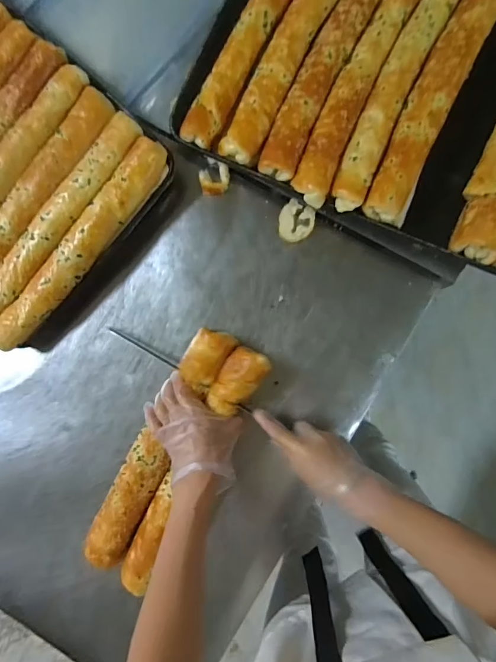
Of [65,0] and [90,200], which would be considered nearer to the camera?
[90,200]

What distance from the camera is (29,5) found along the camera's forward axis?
0.616 m

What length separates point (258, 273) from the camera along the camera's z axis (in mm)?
587

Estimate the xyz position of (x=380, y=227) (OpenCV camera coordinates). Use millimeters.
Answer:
(195, -151, 556)

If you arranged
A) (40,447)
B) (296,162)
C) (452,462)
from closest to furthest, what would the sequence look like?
(296,162), (40,447), (452,462)

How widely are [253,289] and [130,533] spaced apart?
40.5cm

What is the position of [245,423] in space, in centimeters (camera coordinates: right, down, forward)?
(-0.4, 14.4, 59.6)

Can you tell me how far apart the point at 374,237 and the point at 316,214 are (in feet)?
0.313

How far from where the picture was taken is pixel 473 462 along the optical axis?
1.271 m

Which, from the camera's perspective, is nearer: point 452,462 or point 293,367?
point 293,367

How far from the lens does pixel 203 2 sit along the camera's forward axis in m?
0.616

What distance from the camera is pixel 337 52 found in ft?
1.760

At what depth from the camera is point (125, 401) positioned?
60.3 centimetres

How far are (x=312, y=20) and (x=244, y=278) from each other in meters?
0.377

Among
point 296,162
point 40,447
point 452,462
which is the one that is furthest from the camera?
point 452,462

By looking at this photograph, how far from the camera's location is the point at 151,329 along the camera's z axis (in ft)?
1.994

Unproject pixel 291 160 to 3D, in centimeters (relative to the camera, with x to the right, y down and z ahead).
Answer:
(6.2, -24.2, 54.0)

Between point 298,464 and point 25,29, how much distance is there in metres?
0.733

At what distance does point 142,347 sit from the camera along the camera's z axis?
0.603m

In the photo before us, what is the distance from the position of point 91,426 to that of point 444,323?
3.729 ft

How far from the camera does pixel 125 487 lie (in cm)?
53.9

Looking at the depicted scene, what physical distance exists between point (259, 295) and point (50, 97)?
418mm

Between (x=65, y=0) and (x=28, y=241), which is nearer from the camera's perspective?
(x=28, y=241)
